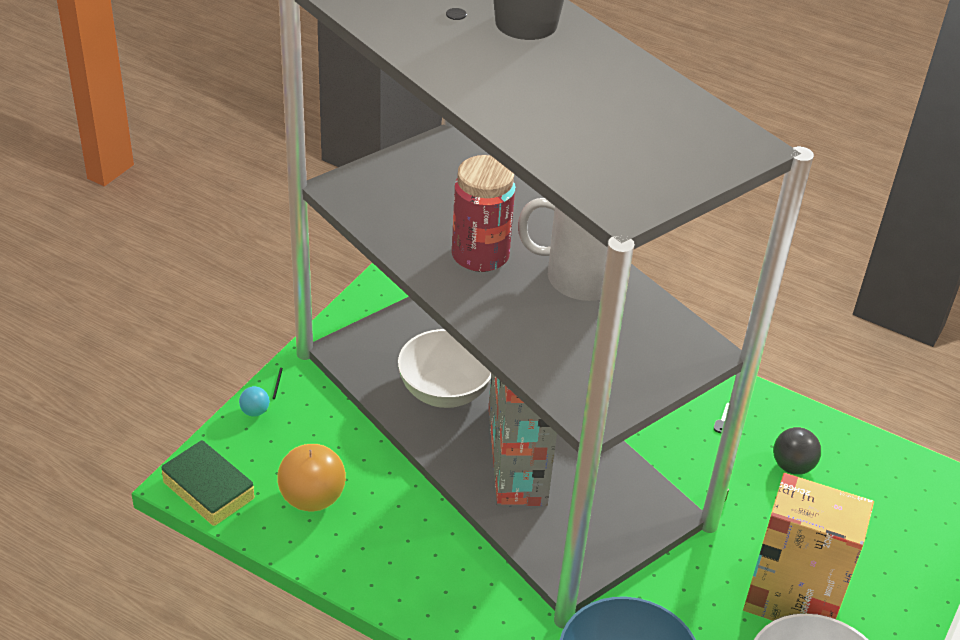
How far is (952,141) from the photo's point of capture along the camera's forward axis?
8.517 feet

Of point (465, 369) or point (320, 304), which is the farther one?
point (320, 304)

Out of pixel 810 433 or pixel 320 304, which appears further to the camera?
pixel 320 304

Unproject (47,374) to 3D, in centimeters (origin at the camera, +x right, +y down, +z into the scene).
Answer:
(-82.1, 10.4, 270.6)

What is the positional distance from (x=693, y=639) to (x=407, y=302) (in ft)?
2.035

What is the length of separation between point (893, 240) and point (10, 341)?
1.731 m

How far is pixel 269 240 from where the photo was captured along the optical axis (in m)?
3.029

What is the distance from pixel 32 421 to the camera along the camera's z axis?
102.99 inches

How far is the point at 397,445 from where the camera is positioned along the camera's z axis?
1.702 metres

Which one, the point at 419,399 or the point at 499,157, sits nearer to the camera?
the point at 499,157

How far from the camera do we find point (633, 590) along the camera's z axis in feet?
5.155

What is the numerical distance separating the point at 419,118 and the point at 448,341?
60.17 inches

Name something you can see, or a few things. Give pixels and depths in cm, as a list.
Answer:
- ball [797,450]: 167.1 cm
- box [808,550]: 146.0 cm

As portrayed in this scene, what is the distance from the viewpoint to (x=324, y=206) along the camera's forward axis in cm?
160.7

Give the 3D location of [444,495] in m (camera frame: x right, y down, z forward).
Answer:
(-0.041, 0.204, 1.653)

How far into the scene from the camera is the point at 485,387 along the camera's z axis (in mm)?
1715

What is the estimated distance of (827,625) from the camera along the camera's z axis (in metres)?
1.504

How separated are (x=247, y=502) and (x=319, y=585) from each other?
0.144 meters
